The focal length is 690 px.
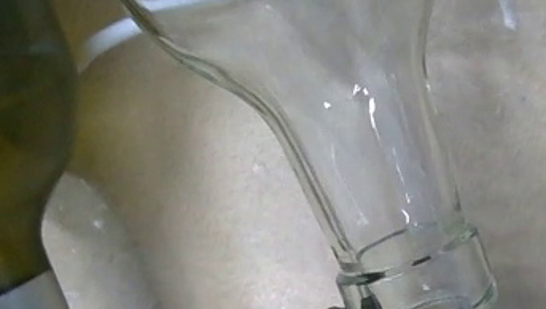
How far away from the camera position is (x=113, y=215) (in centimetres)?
20.1

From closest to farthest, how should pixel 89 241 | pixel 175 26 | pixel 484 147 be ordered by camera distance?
pixel 175 26 → pixel 484 147 → pixel 89 241

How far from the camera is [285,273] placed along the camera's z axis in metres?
0.184

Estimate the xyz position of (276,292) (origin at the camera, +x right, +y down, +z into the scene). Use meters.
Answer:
(0.001, 0.037, 0.185)

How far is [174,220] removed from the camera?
194 mm

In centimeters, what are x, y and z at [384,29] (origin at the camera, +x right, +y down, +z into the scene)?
(2.1, -2.3, 12.9)

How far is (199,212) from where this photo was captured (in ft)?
0.625

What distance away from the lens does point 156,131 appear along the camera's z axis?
0.192m

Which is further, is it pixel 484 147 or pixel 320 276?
pixel 320 276

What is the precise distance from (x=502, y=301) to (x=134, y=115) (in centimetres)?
10.7

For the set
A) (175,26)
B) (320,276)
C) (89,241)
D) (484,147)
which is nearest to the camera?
(175,26)

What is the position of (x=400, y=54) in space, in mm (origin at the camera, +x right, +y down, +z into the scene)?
(24, -18, 131)

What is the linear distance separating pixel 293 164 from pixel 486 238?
0.056 metres

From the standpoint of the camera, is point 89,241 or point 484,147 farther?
point 89,241

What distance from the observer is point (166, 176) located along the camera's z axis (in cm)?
19.3

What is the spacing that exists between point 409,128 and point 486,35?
4.1 cm

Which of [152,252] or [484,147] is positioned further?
[152,252]

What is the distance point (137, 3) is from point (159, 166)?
0.233ft

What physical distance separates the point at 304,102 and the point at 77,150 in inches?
3.65

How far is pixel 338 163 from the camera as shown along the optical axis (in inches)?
5.14

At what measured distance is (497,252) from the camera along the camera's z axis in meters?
0.161

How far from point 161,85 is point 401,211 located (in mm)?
84

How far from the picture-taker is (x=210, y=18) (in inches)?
5.03
